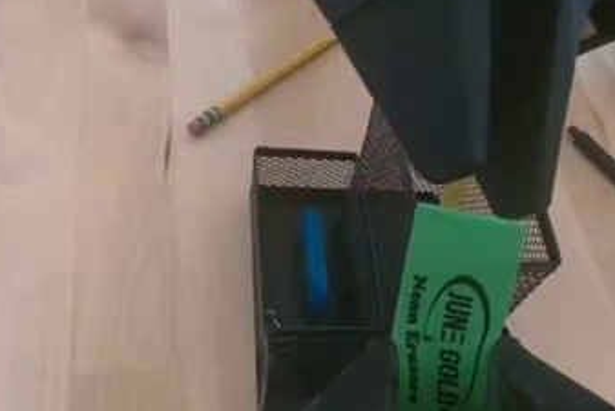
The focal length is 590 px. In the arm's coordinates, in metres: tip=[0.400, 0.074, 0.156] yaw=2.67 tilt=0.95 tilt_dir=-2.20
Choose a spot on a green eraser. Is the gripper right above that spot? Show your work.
Green eraser: pixel (444, 327)
Going straight down, the gripper lands at: (438, 378)
Offset right in the picture ≈ -0.003 m
Offset up in the picture ≈ 0.003 m
Picture right, in the arm's axes = (cos(yaw), sin(yaw)) = (cos(2.67), sin(2.67)) = (-0.891, 0.454)
Picture up, in the arm's axes = (-sin(yaw), cos(yaw)) = (-0.454, -0.891)
Move = offset right × picture right + offset up × picture up = -0.003 × (-0.891, 0.454) + 0.003 × (-0.454, -0.891) = (0.001, -0.004) m
New position = tip + move = (0.400, 0.074) + (0.001, -0.004) = (0.401, 0.070) m
Length of the move = √(0.001² + (-0.004)²) = 0.004 m
Lined up (within 0.02 m)? 0.004 < 0.02, so yes
